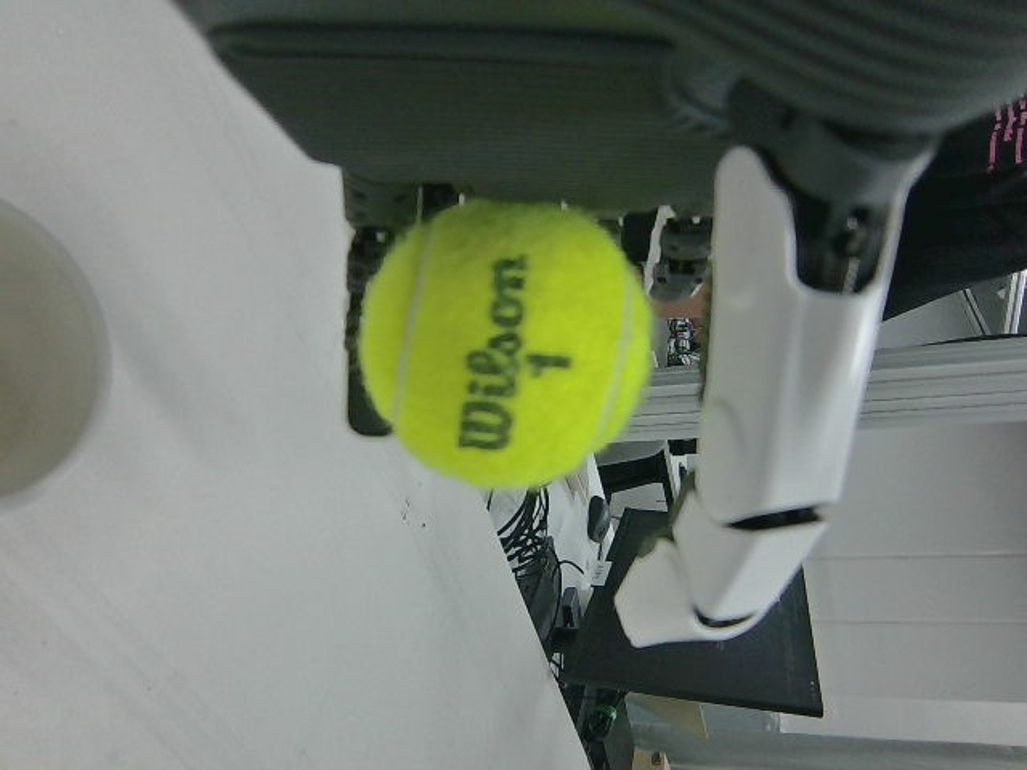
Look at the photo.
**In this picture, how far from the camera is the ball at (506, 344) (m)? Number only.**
0.107

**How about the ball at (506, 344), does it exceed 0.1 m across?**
no

